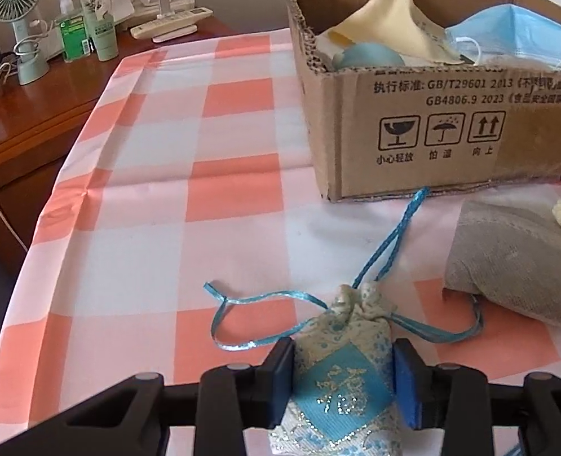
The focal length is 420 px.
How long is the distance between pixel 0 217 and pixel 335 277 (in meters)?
0.507

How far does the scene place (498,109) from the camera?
7.31 inches

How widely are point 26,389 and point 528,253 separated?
0.239 m

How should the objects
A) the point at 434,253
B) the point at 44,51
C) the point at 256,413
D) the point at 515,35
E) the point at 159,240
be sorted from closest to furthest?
the point at 256,413
the point at 434,253
the point at 159,240
the point at 515,35
the point at 44,51

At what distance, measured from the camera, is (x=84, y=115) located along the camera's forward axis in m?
0.485

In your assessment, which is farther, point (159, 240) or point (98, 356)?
point (159, 240)

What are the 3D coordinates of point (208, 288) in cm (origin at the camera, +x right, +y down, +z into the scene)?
(-3.4, 2.8, 19.5)

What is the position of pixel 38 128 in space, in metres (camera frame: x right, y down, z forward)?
(-0.314, -0.127, 0.465)

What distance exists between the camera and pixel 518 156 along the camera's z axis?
0.682 feet

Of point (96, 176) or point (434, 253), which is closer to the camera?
point (434, 253)

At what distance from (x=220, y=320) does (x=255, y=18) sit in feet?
3.089

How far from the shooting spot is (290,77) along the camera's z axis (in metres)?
0.344

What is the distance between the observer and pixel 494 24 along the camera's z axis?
11.32 inches

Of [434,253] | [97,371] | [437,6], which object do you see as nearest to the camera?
[97,371]

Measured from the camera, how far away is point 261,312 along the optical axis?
0.185m

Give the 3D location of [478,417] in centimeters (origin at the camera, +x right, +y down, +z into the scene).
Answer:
(3.7, 3.7, 6.9)

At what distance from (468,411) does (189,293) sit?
0.147 m

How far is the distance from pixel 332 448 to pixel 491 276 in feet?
0.330

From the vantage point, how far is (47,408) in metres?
0.154

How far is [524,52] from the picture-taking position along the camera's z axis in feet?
1.013

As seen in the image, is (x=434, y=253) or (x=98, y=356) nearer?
(x=98, y=356)

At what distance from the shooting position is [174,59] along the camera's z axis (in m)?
0.397

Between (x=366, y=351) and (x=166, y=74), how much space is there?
0.334 m
